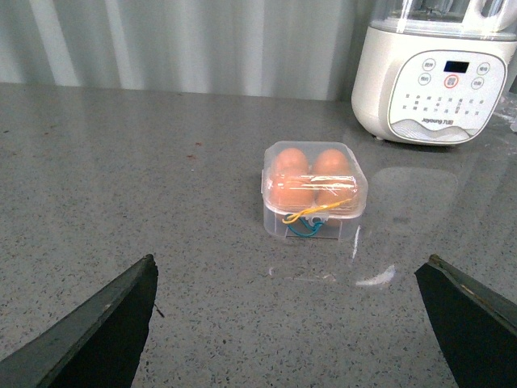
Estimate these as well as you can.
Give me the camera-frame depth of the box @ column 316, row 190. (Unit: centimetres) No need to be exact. 30 centimetres.
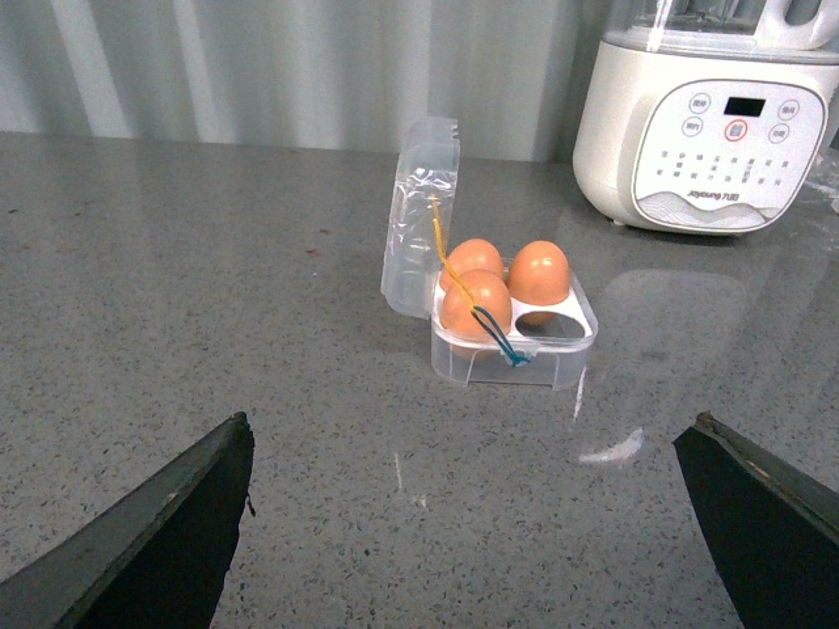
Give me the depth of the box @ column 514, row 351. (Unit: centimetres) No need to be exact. 30 centimetres.
